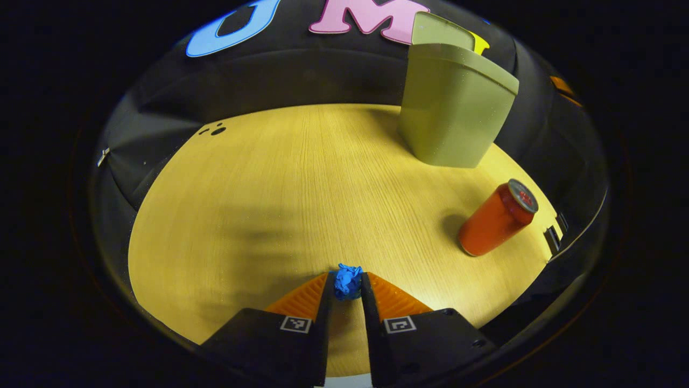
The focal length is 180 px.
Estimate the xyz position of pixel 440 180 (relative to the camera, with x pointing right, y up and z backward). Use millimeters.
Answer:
(159, 36, -261)

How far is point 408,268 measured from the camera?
164mm

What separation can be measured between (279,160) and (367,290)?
0.256m

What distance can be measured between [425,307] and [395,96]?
2.056ft

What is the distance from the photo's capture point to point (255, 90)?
14.22 inches

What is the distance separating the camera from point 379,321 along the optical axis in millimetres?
65

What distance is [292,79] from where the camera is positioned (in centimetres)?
36.3

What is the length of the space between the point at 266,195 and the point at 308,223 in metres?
0.080

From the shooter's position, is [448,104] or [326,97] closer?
[448,104]

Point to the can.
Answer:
(497,217)

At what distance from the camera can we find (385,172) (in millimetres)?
265

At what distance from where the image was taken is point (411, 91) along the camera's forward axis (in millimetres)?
262

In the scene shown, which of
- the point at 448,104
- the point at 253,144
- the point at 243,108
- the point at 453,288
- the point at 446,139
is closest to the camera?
the point at 453,288

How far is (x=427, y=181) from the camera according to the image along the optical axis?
25.7 centimetres

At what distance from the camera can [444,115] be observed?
205mm

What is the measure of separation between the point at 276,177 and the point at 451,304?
303mm

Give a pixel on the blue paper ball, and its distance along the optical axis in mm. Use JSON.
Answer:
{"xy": [347, 281], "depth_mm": 126}

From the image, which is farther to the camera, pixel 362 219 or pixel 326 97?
pixel 326 97

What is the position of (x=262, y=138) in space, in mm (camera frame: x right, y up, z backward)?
(-182, 150, -322)
